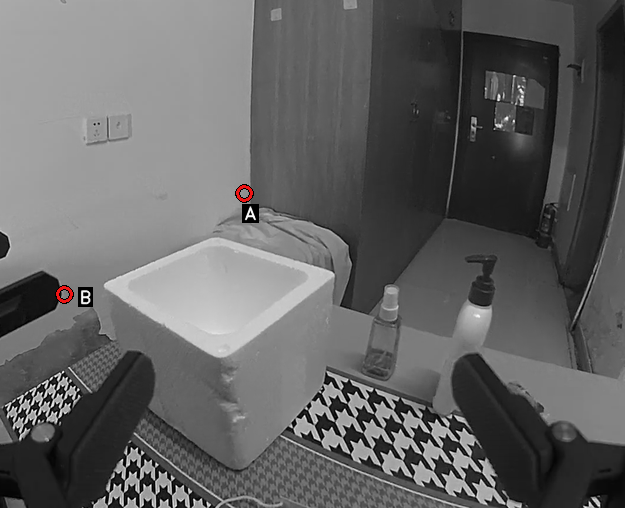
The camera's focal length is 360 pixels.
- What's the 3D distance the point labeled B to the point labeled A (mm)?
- About 980 mm, straight-line.
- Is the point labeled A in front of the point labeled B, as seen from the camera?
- no
